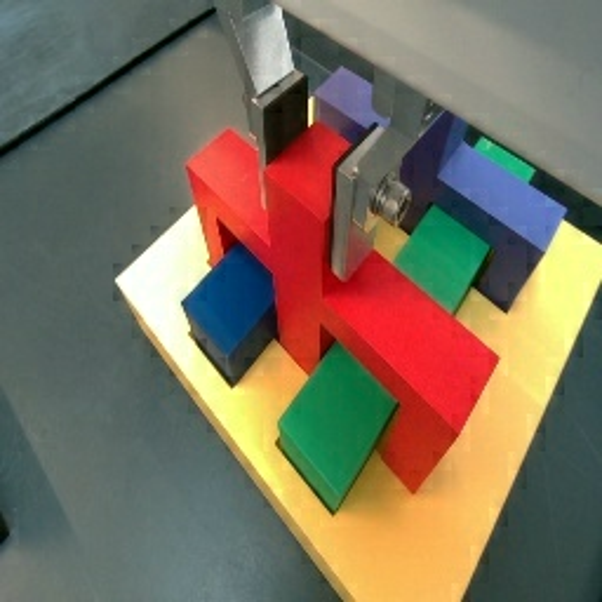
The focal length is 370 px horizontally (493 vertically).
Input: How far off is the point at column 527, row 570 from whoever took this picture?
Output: 21.2cm
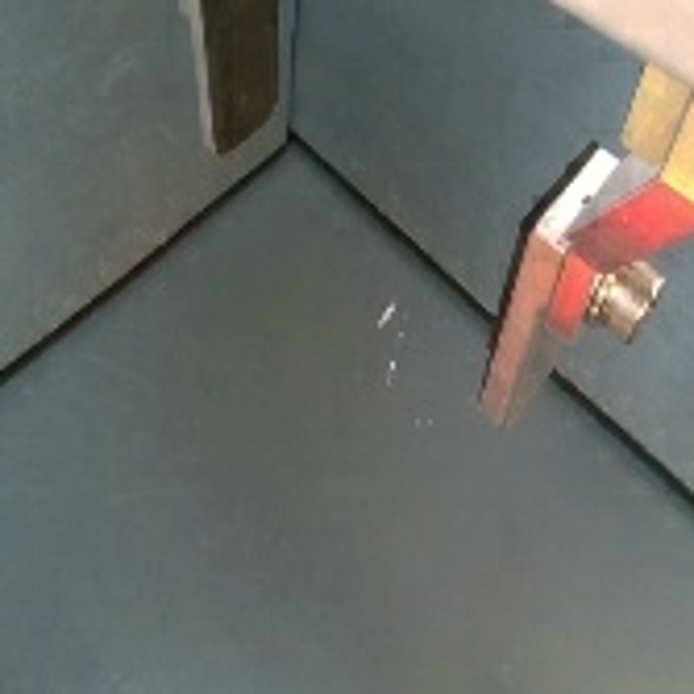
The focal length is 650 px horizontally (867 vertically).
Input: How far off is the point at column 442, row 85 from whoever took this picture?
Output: 39.1cm
